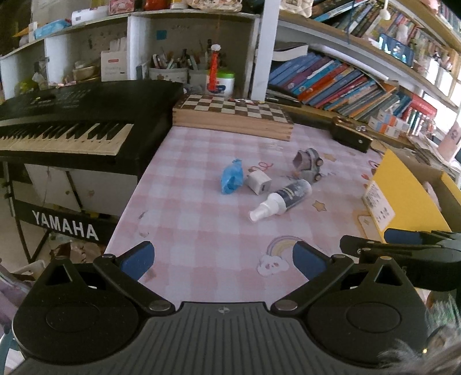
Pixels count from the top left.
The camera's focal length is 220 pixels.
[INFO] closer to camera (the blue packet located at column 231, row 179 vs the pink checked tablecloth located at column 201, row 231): pink checked tablecloth
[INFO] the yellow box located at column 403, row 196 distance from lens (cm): 24
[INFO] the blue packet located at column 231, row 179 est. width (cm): 3
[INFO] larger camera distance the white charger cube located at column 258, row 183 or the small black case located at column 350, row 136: small black case
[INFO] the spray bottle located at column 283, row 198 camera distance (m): 0.28
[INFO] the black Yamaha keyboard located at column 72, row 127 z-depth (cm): 42
